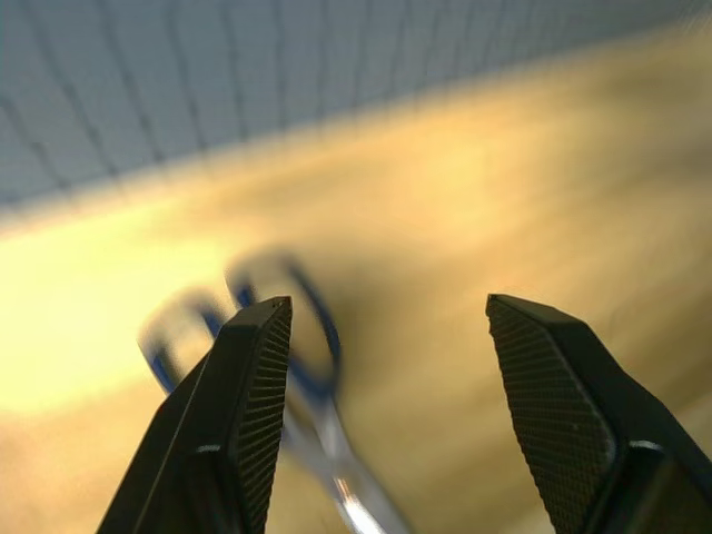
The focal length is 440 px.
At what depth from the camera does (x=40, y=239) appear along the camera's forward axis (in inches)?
8.71

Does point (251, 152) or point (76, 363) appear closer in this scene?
point (76, 363)

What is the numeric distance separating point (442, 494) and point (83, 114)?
0.227 metres

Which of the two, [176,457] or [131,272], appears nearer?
[176,457]

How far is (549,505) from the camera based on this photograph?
75 millimetres

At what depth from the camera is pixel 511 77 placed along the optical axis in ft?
0.994

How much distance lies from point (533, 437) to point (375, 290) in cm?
15.3

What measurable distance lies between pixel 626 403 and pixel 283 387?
2.35 inches

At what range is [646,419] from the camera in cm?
6.2

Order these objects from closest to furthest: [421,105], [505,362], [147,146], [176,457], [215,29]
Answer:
[176,457] → [505,362] → [215,29] → [147,146] → [421,105]

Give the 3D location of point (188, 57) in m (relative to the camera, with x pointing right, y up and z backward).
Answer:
(-0.071, 0.091, -0.185)

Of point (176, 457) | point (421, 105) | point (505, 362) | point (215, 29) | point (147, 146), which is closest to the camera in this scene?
point (176, 457)

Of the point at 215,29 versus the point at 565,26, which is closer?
the point at 215,29

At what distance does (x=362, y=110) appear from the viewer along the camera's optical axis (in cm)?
26.0

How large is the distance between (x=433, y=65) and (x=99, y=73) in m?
0.175

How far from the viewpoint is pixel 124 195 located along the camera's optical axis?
23.5cm

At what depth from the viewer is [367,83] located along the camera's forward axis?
245 millimetres

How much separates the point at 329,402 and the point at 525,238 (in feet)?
0.497

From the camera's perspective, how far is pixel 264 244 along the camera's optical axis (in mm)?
235

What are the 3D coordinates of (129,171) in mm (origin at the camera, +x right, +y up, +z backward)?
(-116, 50, -223)

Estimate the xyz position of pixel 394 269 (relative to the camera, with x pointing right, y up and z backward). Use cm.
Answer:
(2.1, 0.0, -23.9)

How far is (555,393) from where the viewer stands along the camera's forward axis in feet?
0.241

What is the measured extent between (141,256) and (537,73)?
293 millimetres
